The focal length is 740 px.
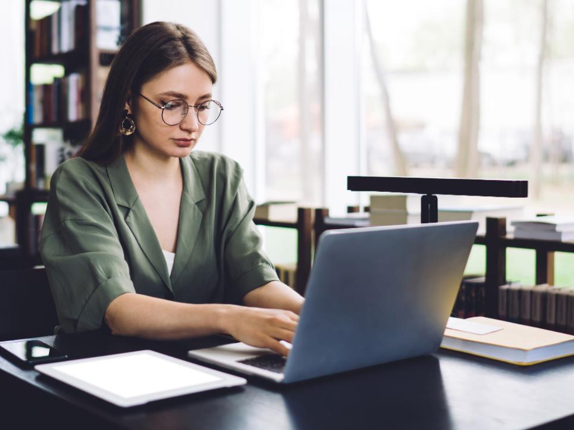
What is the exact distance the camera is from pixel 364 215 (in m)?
2.85

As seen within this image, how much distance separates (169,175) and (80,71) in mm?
2591

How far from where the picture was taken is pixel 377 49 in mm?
4121

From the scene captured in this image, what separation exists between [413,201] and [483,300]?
0.45m

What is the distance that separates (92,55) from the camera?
151 inches

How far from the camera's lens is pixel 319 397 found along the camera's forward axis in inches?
39.1

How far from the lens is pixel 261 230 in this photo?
164 inches

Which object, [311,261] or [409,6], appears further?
[409,6]

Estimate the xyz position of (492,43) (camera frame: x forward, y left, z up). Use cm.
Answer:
(458, -127, 106)

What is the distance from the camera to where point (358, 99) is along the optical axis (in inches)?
138

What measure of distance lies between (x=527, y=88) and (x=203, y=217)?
305 cm

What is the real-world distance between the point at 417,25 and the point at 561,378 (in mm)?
3848

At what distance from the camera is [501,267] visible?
2402 mm

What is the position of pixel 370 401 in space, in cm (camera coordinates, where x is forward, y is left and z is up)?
(99, -11, -25)

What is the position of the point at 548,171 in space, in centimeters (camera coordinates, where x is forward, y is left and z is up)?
(436, -154, 26)

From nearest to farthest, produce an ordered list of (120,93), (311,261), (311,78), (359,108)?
(120,93)
(311,261)
(359,108)
(311,78)

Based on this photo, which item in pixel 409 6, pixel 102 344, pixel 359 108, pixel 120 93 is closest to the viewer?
pixel 102 344

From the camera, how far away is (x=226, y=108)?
4064 mm

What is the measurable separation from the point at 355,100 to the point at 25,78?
214 cm

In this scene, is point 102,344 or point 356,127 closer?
point 102,344

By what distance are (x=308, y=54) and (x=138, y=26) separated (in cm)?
113

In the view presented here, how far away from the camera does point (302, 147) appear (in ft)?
17.1

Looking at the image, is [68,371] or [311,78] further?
[311,78]
